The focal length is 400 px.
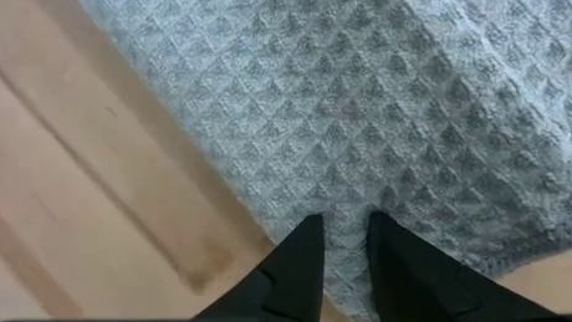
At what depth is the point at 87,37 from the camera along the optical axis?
117 mm

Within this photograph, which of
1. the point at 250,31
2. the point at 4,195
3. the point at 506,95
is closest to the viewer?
the point at 506,95

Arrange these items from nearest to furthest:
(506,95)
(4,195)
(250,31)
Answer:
1. (506,95)
2. (250,31)
3. (4,195)

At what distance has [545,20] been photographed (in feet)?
0.300

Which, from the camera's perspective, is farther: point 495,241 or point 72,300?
point 72,300

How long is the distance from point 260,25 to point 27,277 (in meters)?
0.104

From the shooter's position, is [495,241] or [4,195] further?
[4,195]

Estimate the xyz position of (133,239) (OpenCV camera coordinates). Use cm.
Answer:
(-4.4, 2.3, 11.9)

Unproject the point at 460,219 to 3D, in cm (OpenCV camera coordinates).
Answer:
(4.2, 1.4, 9.4)

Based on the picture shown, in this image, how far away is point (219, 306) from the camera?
0.063 metres

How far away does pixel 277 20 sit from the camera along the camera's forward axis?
10.5cm

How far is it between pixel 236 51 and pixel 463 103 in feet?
0.191

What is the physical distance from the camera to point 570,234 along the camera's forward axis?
8.5cm

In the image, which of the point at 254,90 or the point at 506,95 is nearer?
the point at 506,95

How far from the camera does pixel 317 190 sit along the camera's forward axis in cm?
10.4

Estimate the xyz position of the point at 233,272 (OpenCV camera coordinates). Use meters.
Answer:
(-0.015, 0.031, 0.114)

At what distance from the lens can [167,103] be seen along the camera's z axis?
0.111 metres

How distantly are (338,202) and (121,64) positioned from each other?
0.071m

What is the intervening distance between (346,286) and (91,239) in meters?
0.076

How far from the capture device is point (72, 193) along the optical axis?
0.122 metres

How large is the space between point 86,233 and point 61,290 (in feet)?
0.067

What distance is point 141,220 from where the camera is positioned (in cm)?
11.8

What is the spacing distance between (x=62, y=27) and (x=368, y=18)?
8.5cm
